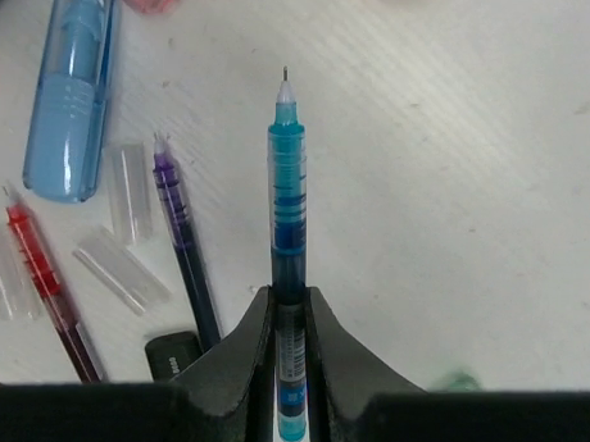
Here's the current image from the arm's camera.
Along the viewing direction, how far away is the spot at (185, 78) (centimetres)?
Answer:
about 19.7 centimeters
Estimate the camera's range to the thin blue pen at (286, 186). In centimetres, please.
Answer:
about 12.2 centimeters
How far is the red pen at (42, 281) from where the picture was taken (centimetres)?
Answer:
about 21.3 centimeters
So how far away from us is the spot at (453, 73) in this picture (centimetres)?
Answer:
about 20.2 centimeters
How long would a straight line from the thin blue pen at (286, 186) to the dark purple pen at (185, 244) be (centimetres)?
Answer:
about 10.2 centimeters
